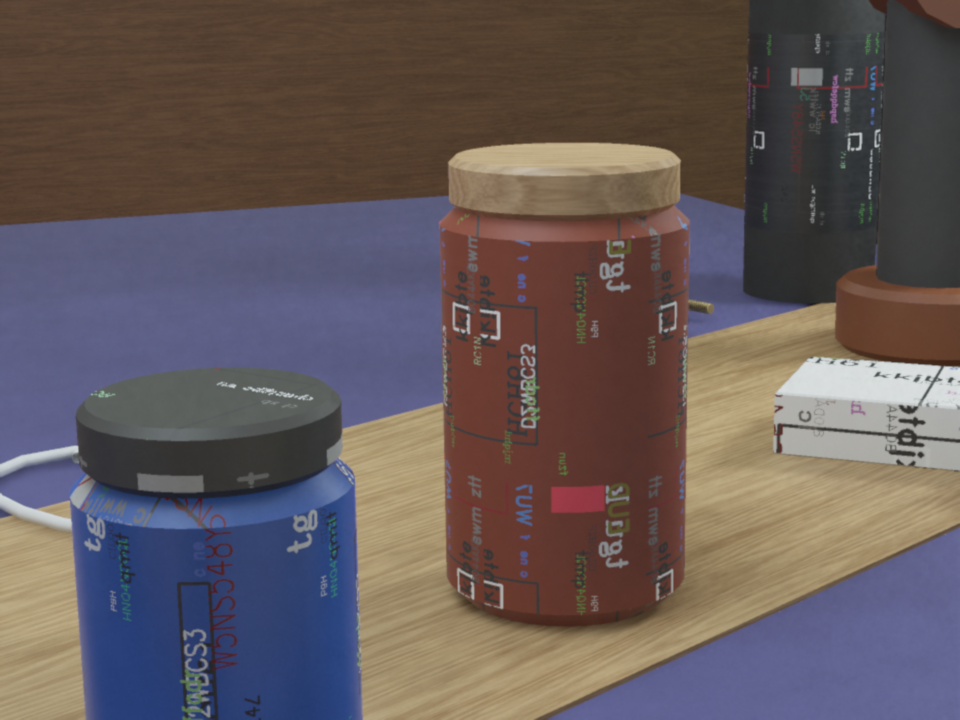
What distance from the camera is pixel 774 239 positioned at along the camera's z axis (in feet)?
3.18

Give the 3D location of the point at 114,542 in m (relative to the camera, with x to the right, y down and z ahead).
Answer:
(-0.076, 0.038, 0.356)

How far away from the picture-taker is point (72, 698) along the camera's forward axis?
463mm

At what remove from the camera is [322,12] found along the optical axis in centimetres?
430.1

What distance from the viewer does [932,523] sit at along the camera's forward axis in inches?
23.39

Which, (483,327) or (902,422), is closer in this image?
(483,327)

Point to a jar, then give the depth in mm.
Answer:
[565,380], 484 mm

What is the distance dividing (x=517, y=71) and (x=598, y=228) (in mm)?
4170

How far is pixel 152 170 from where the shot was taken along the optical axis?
13.727ft

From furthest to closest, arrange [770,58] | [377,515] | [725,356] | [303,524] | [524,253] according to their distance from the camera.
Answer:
[770,58] → [725,356] → [377,515] → [524,253] → [303,524]

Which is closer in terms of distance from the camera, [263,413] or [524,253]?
[263,413]

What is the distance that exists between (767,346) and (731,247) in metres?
0.31

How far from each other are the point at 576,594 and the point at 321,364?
371mm

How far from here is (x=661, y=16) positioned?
475.0 centimetres

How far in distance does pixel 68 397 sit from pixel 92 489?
0.44 m

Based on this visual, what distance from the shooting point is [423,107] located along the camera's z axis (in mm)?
4478

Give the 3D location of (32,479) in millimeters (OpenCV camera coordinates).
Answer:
(-174, 47, 666)

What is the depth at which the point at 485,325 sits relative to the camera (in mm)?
489
